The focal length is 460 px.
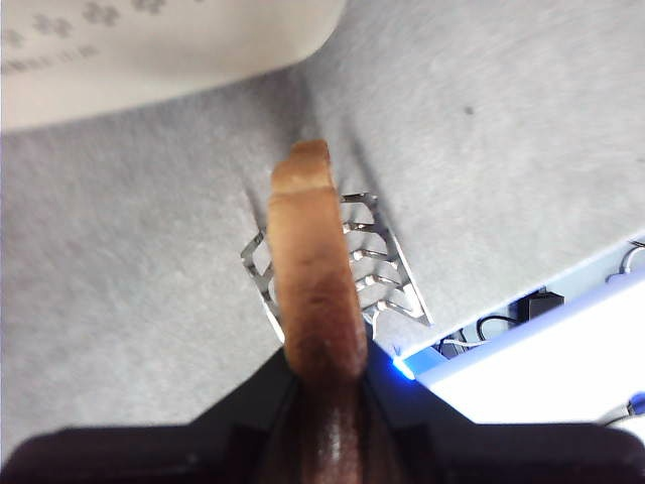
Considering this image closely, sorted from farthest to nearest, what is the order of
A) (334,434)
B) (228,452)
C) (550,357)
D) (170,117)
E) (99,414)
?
1. (550,357)
2. (99,414)
3. (170,117)
4. (334,434)
5. (228,452)

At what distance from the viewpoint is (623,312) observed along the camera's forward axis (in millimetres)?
329

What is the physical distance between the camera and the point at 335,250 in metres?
0.098

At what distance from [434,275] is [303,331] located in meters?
0.222

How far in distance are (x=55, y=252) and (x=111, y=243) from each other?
0.032m

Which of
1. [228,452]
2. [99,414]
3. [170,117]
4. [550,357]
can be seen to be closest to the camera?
[228,452]

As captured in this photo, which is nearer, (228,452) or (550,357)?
(228,452)

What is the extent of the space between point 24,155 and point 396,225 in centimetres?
22.5

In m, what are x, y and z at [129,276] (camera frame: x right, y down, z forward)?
(-0.123, 0.021, 0.282)

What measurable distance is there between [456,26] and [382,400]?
265mm

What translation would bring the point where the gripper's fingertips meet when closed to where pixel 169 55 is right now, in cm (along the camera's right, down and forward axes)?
(-6.4, -10.1, 5.0)

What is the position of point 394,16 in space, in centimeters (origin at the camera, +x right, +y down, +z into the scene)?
(3.9, -13.7, 27.9)

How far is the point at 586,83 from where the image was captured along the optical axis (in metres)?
0.299

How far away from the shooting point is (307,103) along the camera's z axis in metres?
0.280

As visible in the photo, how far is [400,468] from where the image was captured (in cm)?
7.3

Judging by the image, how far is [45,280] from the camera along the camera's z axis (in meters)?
0.276

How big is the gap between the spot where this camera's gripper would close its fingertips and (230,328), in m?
0.176

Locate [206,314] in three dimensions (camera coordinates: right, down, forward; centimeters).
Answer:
(-7.9, 4.5, 29.1)

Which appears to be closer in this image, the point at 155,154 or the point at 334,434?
the point at 334,434

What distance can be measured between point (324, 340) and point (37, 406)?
274 mm

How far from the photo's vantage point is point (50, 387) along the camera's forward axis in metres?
0.285

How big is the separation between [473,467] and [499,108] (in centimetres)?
28.3

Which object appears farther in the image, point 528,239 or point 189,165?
point 528,239

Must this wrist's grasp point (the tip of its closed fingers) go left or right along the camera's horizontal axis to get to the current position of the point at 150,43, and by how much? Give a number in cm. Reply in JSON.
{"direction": "left", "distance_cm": 6.4}

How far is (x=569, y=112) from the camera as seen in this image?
0.988 ft

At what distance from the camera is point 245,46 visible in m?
0.200

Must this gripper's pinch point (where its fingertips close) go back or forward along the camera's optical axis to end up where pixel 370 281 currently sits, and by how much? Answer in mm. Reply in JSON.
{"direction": "forward", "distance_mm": 164}
